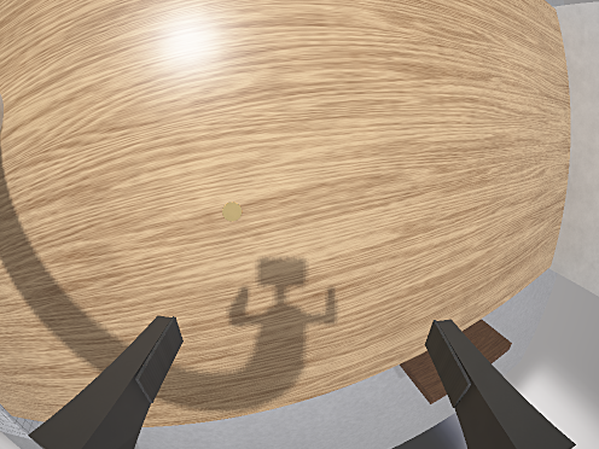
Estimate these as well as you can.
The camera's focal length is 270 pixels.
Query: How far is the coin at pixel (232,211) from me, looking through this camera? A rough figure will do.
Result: 13 inches.
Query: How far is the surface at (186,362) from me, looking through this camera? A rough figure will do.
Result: 15 inches.
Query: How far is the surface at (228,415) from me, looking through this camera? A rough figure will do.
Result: 18 inches.
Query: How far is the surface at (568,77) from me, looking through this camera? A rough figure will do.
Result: 18 inches.
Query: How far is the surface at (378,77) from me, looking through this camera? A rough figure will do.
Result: 13 inches.
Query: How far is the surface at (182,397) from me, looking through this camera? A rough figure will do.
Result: 16 inches.
